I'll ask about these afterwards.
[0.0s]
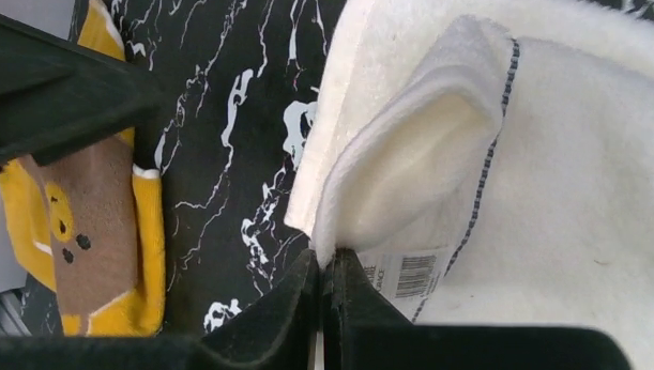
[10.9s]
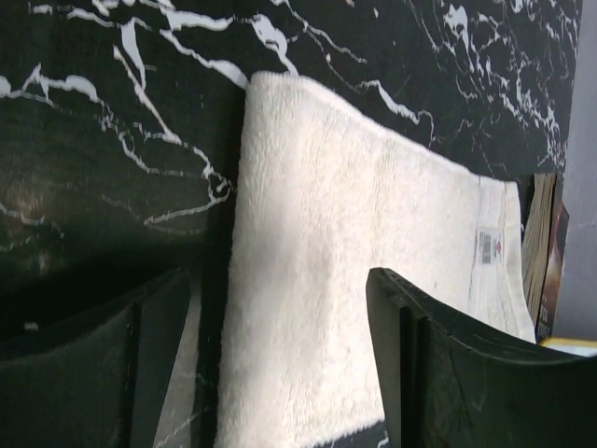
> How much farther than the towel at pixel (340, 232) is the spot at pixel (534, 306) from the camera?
8.5 inches
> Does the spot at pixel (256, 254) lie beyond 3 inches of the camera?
Yes
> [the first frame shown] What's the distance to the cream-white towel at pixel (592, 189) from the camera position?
6.8 inches
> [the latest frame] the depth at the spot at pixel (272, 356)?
6.6 inches
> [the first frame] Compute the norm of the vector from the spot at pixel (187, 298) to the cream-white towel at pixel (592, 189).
10.8 inches
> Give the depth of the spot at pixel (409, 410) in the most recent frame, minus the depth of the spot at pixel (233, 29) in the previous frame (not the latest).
-7.8 inches
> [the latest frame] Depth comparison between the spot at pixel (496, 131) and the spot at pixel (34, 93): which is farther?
The spot at pixel (496, 131)
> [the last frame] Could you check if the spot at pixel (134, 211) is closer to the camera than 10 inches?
Yes
